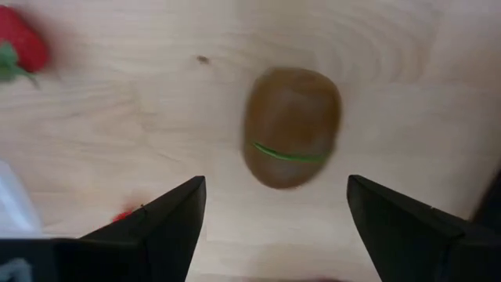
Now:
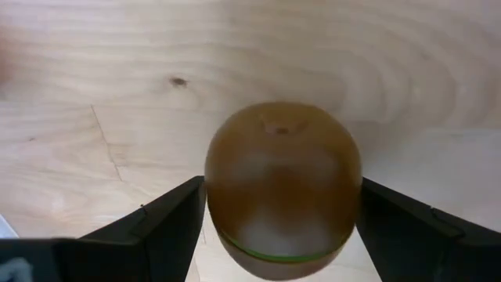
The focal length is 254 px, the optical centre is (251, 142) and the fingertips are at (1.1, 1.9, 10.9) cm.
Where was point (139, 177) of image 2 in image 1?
[165, 141]
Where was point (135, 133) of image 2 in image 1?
[167, 103]
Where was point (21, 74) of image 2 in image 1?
[73, 60]
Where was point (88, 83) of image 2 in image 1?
[131, 64]
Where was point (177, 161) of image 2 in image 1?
[198, 125]
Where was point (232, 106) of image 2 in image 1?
[242, 77]
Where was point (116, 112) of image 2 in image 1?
[152, 86]
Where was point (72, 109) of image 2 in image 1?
[115, 86]
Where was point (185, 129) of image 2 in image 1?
[207, 97]
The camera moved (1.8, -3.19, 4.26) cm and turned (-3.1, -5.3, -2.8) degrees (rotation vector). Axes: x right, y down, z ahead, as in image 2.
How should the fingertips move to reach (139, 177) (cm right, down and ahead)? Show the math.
Match in image 1: (165, 141)
Lens distortion: small
Corrected for the turn = (165, 141) rotated by (3.1, 5.3, 2.8) degrees = (191, 124)
Disparity in y = 124 - 177 = -53 px
Pixels from centre = 124 - 142 = -18 px
Depth = (focal length * move down - pixels from centre * move ahead) / disparity = (254 * (-3.19) - (-18) * 4.26) / (-53) = (-810.26 - (-76.68)) / (-53) = -733.58 / (-53) = 13.8 cm
Right of the camera = (x - centre x) * depth / focal length = (139 - 251) * 13.8 / 254 = -6.1 cm
Down from the camera = (y - centre y) * depth / focal length = (177 - 142) * 13.8 / 254 = 1.9 cm
Offset = (right, down, depth) - fingertips = (-6.1, 1.9, 13.8) - (1.1, 1.9, 10.9) = (-7.2, 0.0, 2.9) cm
Would closing now pinch that exact spot? no
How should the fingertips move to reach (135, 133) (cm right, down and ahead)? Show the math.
Match in image 1: (167, 103)
Lens distortion: small
Corrected for the turn = (167, 103) rotated by (3.1, 5.3, 2.8) degrees = (194, 87)
Disparity in x = 194 - 135 = 59 px
Pixels from centre = 194 - 251 = -57 px
Depth = (focal length * move right - pixels from centre * move ahead) / disparity = (254 * 1.8 - (-57) * 4.26) / 59 = (457.2 - (-242.82)) / 59 = 700.02 / 59 = 11.9 cm
Right of the camera = (x - centre x) * depth / focal length = (135 - 251) * 11.9 / 254 = -5.4 cm
Down from the camera = (y - centre y) * depth / focal length = (133 - 142) * 11.9 / 254 = -0.4 cm
Offset = (right, down, depth) - fingertips = (-5.4, -0.4, 11.9) - (1.1, 1.9, 10.9) = (-6.5, -2.3, 1.0) cm
Would closing now pinch that exact spot? no
